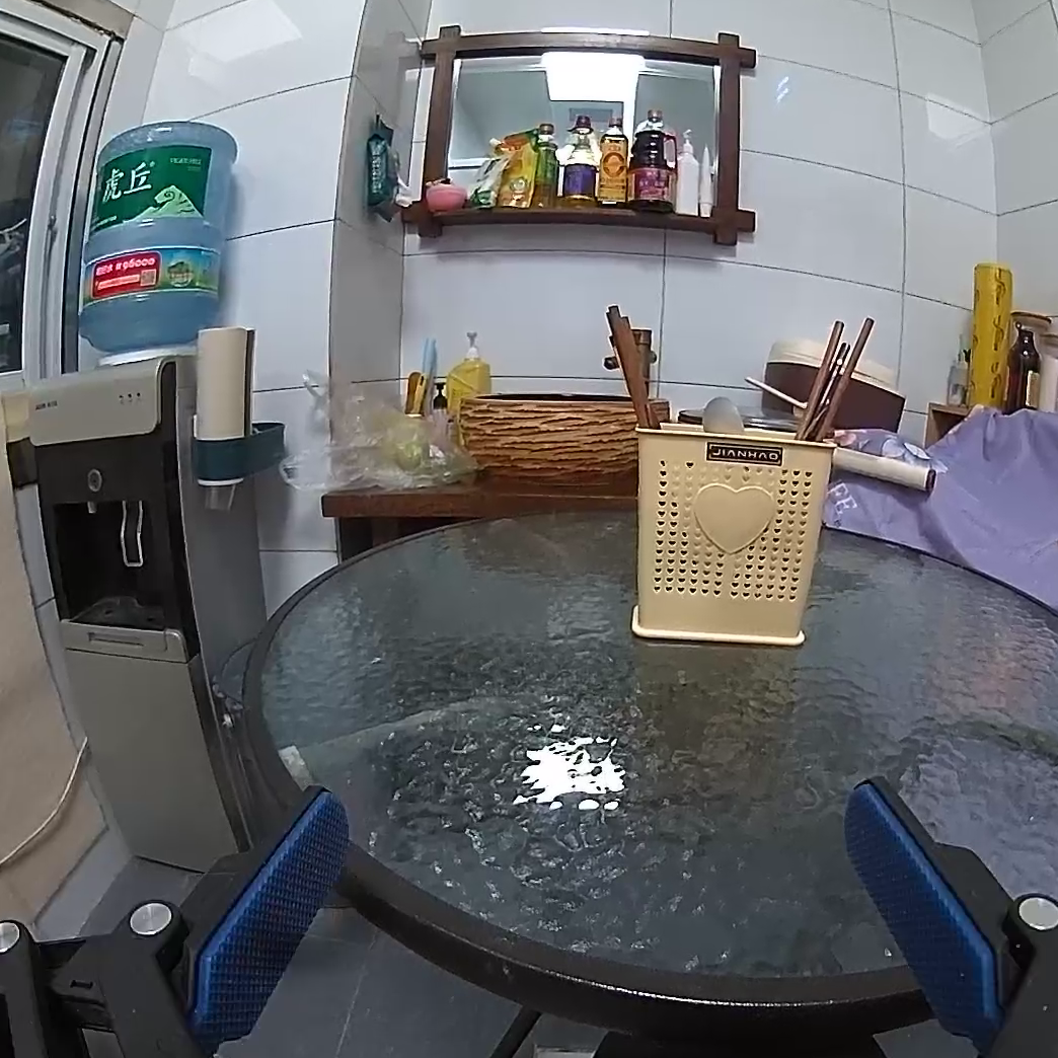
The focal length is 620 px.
[request] Set the gripper width for the cream perforated utensil holder: how wide is it? (in centimeters) Roughly is fine. Number only.
[reply] 13
[request] Can you tell me whether the cream perforated utensil holder or the basket located at (x=557, y=440) is closer to the camera?
[reply] cream perforated utensil holder
